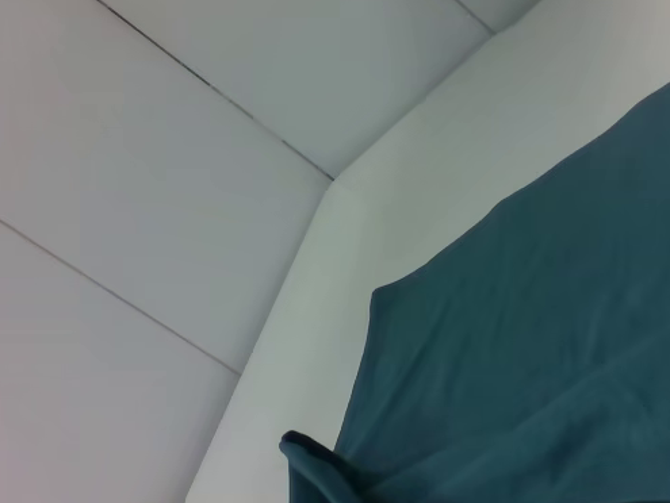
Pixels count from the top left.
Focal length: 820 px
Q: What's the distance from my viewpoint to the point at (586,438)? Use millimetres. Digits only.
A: 433
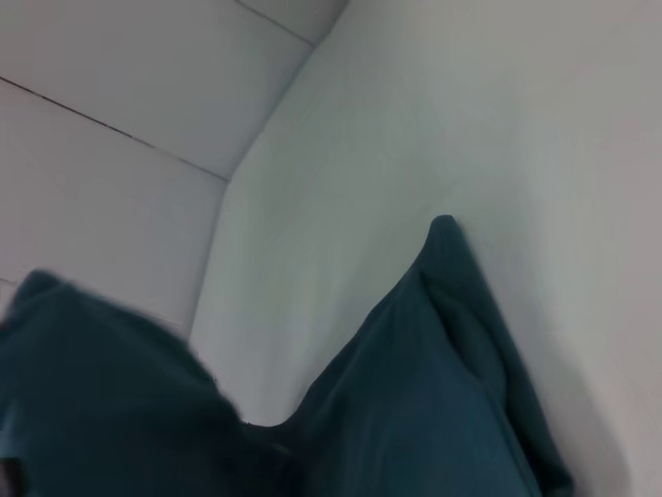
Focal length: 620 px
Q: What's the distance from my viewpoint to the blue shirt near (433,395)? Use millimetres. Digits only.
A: 377
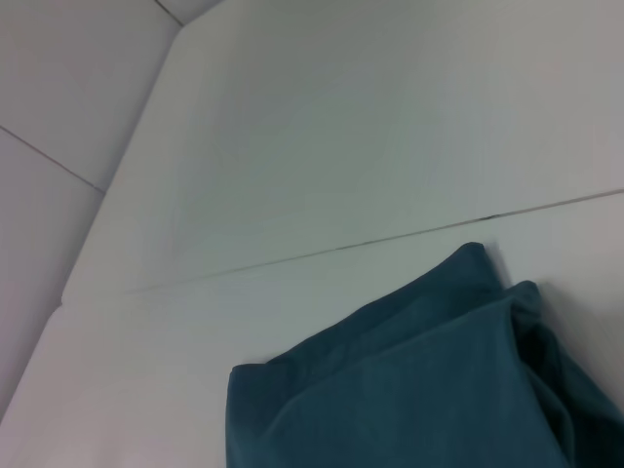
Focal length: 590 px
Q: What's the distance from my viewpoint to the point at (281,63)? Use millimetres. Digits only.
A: 790
